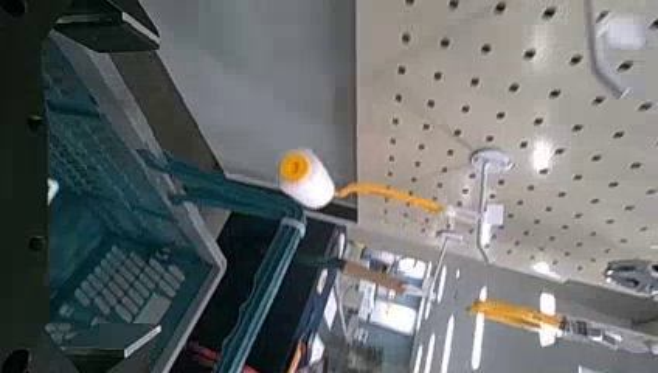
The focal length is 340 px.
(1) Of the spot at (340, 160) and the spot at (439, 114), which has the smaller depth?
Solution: spot at (439, 114)
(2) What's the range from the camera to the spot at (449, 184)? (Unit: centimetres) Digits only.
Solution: 37.8
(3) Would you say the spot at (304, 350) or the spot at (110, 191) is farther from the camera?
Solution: spot at (304, 350)
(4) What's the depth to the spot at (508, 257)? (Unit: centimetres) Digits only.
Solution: 47.3
